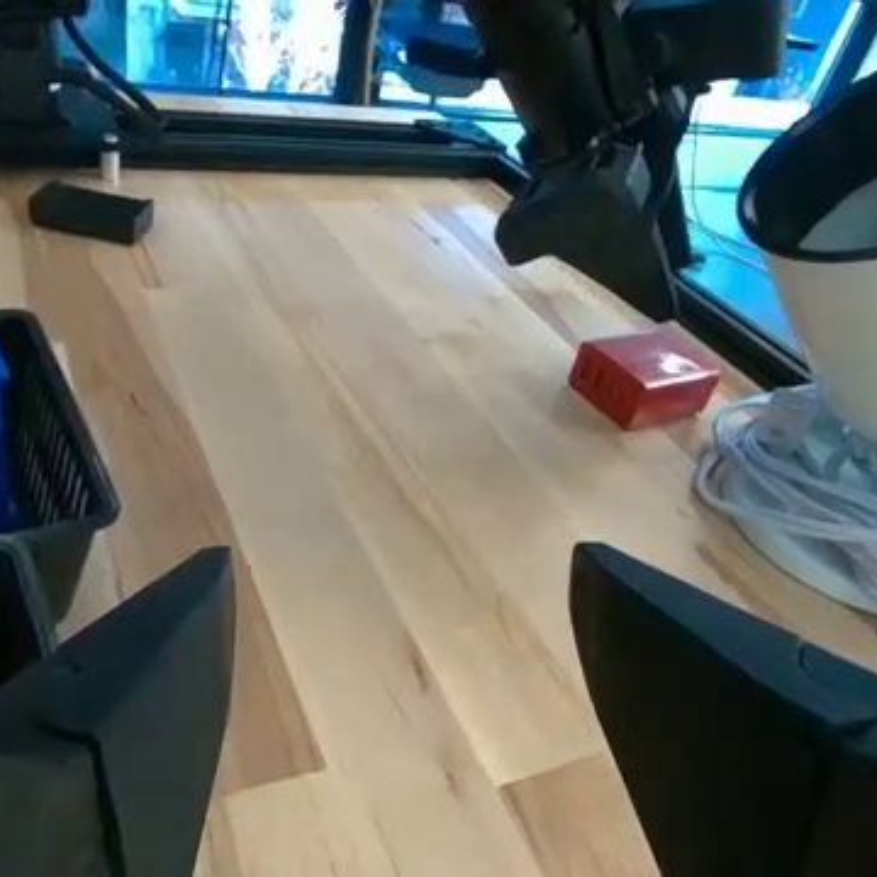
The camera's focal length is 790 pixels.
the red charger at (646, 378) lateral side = right
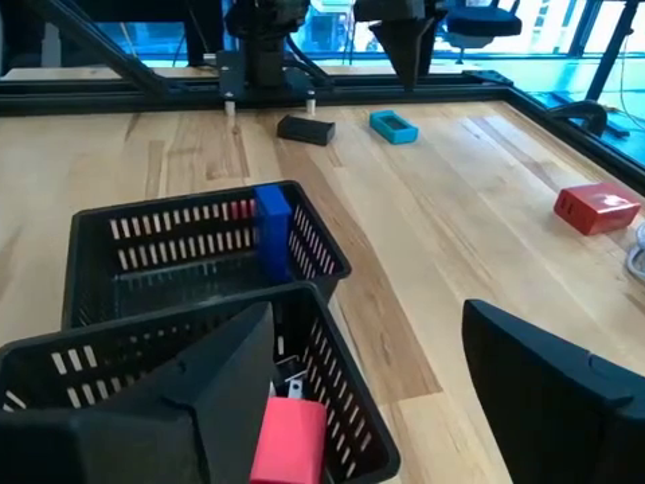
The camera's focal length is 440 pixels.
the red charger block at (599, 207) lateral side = right
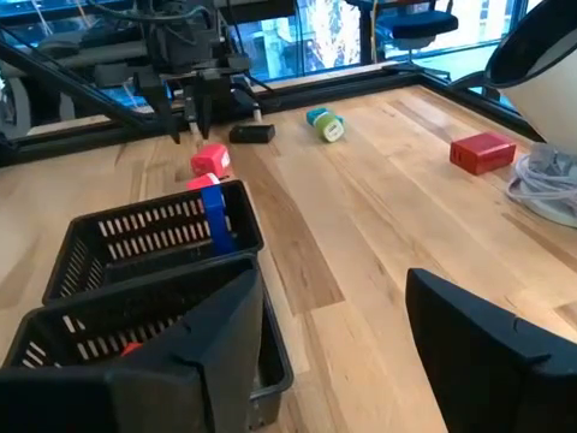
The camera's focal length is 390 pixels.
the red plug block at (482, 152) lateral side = right
